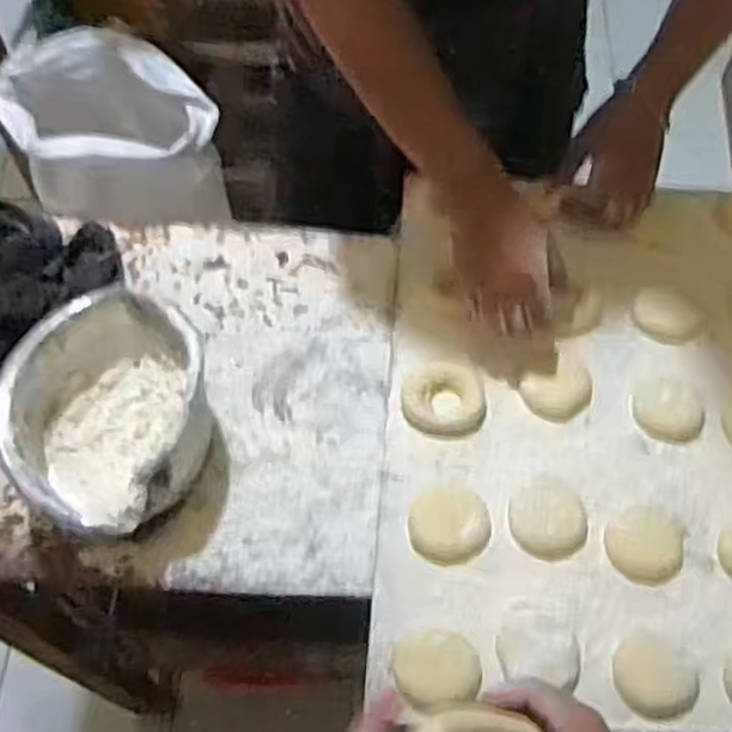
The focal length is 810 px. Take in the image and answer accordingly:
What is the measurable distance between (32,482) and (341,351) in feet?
0.98

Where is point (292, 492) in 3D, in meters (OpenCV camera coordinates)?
(-0.064, 0.112, 0.710)

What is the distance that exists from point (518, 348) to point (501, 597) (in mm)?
244

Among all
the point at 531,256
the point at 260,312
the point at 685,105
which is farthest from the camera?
the point at 685,105

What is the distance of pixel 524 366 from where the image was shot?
0.76 m

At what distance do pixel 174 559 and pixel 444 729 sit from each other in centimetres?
32.2

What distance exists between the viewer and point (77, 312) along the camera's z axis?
716 millimetres

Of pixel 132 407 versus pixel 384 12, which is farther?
pixel 132 407

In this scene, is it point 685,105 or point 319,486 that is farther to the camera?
point 685,105

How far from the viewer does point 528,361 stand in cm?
75.5

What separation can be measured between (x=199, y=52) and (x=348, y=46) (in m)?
0.98

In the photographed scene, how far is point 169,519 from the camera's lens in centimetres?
69.3

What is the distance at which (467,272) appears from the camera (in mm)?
716

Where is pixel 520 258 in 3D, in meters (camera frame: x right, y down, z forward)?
(0.133, -0.090, 0.697)

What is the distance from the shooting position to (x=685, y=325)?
30.34 inches

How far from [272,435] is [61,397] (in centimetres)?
18.2

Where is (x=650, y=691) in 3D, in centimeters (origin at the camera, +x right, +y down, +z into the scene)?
(22.0, 25.2, 59.1)

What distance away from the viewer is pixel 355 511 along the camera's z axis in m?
0.70

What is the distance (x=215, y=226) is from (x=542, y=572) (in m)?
0.49

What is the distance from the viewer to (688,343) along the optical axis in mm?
766

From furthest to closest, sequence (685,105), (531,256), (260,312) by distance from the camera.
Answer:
(685,105) > (260,312) > (531,256)

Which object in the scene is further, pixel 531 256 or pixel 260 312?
pixel 260 312

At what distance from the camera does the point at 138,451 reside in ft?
2.35
